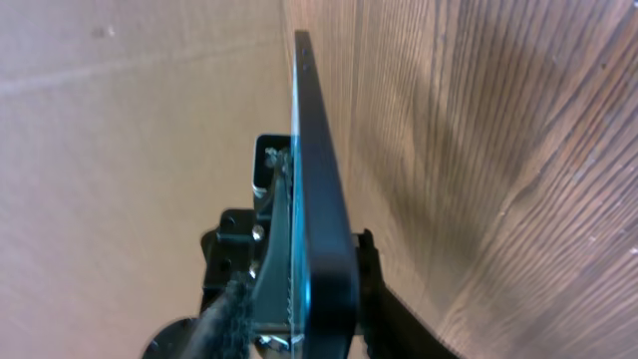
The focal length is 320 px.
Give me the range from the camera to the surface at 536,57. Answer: 0.220 metres
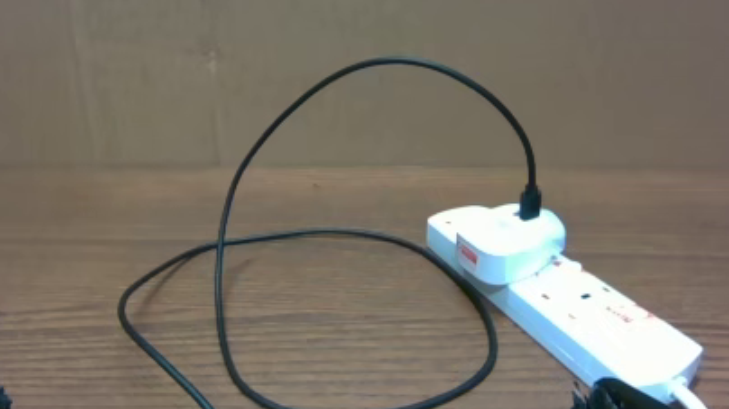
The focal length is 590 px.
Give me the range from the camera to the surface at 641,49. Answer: 0.577 metres
